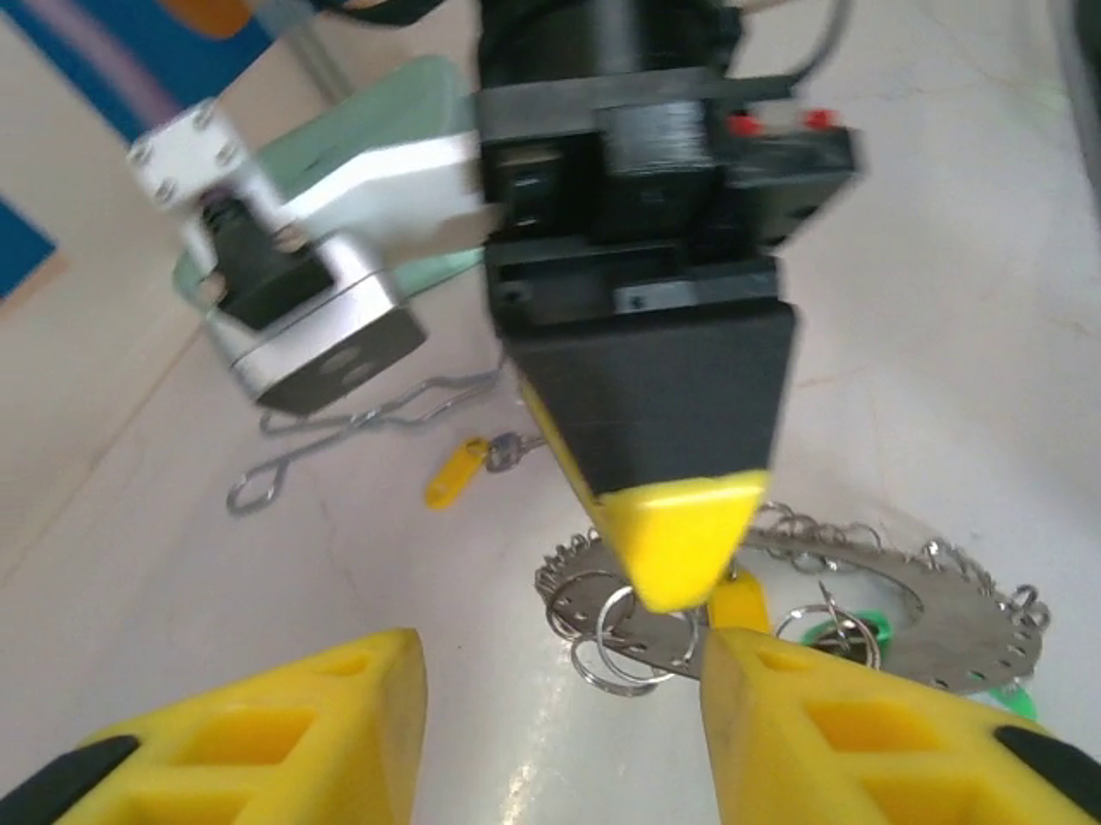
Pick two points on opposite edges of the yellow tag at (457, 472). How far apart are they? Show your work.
Actual size ≈ 4.8 cm
Endpoints: (430, 506), (484, 439)
Apparent size = sqrt((484 - 430)^2 + (506 - 439)^2) = 86 px
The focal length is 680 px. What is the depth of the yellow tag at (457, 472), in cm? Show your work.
Distance from the camera = focal length * actual size / apparent size = 680 * 4.8 / 86 = 38.0 cm
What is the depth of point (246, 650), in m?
0.366
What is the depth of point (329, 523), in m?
0.402
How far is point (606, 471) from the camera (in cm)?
13.1
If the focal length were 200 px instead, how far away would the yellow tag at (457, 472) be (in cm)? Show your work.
Distance from the camera = focal length * actual size / apparent size = 200 * 4.8 / 86 = 11.2 cm
